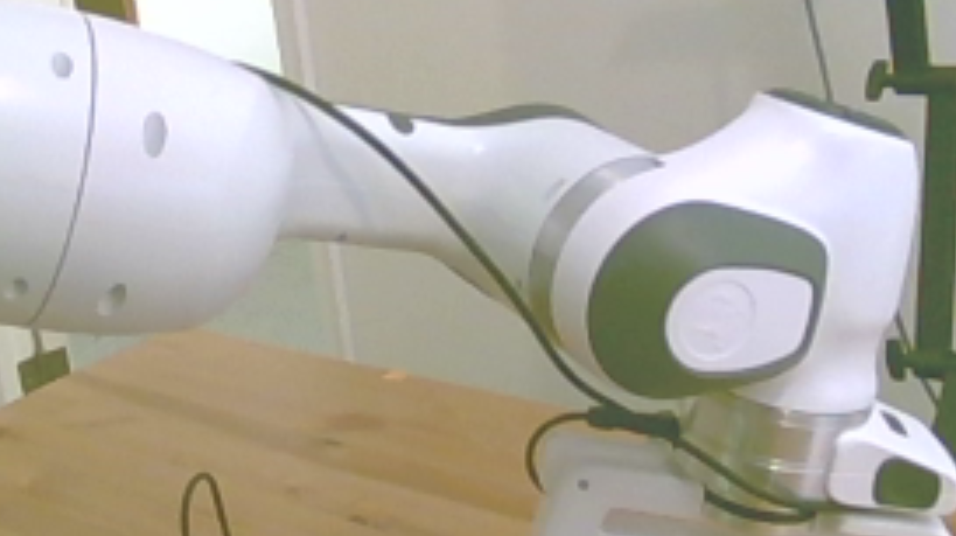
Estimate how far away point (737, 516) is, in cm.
62.0
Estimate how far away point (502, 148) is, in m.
0.62
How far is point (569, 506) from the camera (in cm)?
63.7
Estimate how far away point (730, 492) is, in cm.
60.8
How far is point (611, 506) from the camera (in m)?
0.64
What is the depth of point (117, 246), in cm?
42.7
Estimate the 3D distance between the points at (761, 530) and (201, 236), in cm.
33.8
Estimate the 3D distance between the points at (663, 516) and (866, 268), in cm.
15.3
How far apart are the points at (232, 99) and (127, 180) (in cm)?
5.0
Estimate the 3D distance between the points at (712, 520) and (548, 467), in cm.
7.9
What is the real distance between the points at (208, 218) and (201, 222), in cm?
0.3
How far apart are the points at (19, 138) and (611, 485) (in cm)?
34.4
